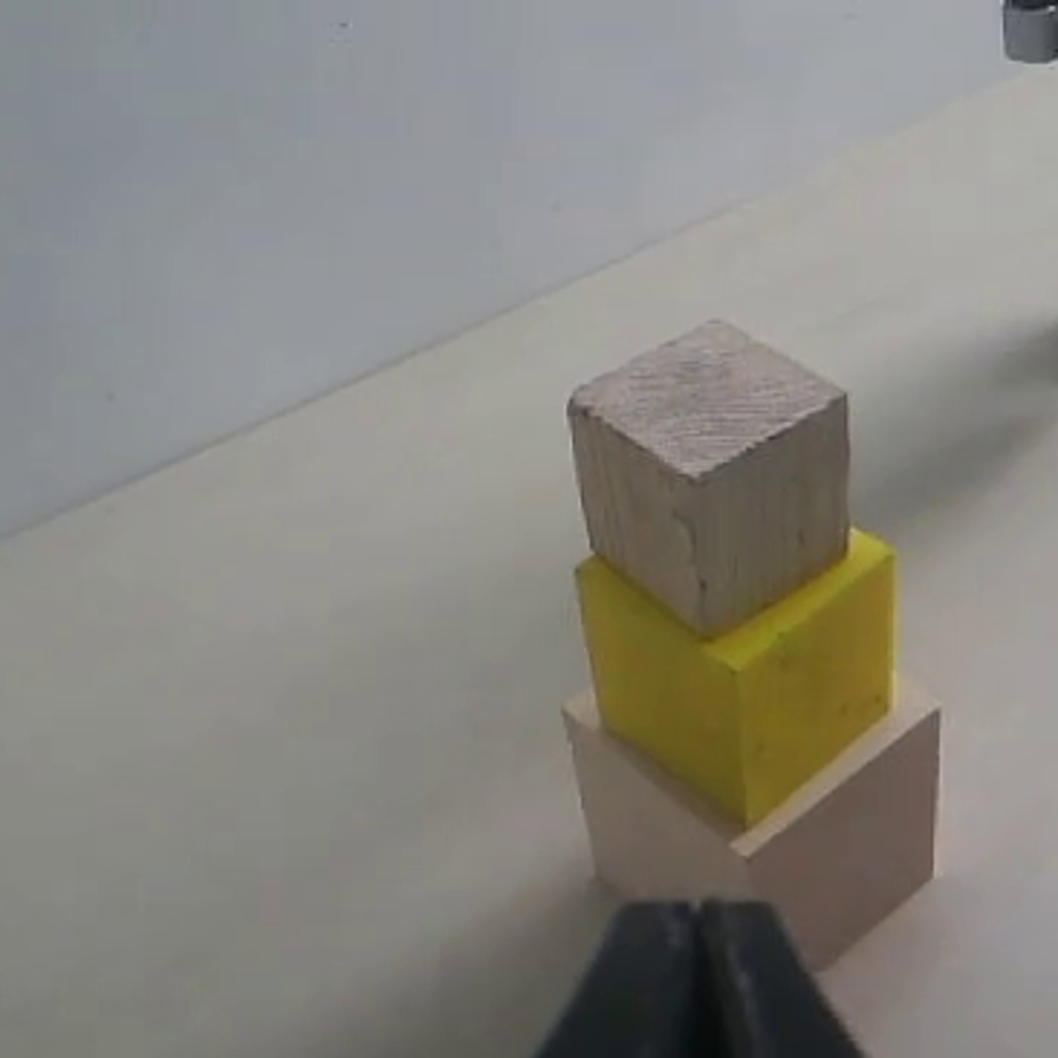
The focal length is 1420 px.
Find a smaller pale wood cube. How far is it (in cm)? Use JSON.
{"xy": [709, 446], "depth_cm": 32.1}
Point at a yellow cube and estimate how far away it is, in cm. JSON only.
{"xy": [747, 709], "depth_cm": 35.1}
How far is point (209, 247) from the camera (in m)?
0.642
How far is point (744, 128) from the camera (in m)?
0.807
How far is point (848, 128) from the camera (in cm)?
86.2
